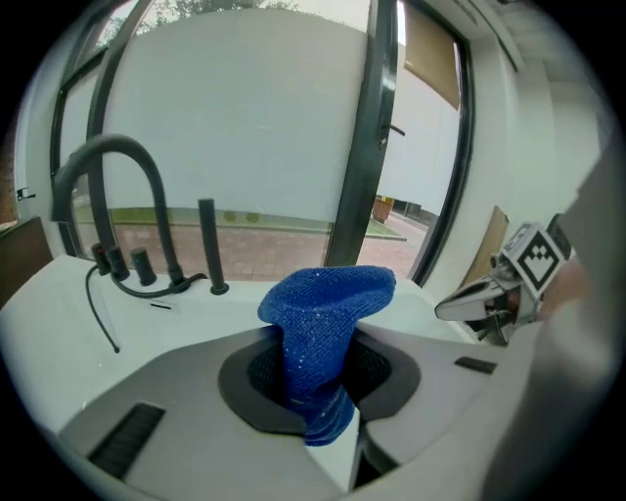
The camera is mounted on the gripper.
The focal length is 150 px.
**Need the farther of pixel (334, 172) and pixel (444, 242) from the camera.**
Pixel (444, 242)

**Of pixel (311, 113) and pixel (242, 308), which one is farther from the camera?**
Pixel (311, 113)

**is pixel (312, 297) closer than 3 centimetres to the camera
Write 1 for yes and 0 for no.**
0

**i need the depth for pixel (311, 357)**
7.3 centimetres

